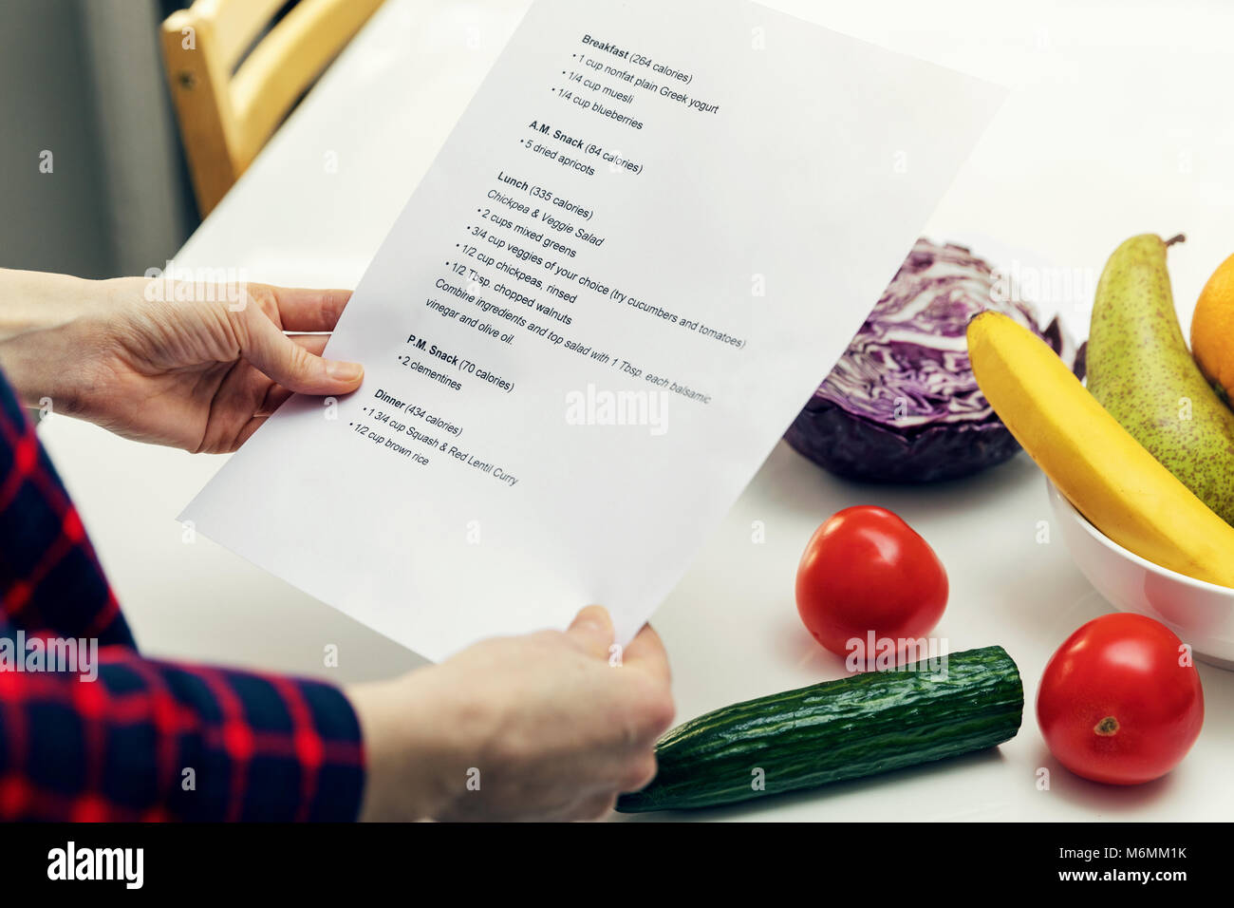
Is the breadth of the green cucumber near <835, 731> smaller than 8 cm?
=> yes
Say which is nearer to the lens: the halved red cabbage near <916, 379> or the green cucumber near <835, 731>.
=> green cucumber
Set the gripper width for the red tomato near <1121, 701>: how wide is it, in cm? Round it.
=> 7
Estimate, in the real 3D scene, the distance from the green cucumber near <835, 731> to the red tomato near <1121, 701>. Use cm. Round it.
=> 12
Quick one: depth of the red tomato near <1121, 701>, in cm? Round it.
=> 72
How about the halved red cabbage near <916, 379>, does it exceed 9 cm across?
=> yes
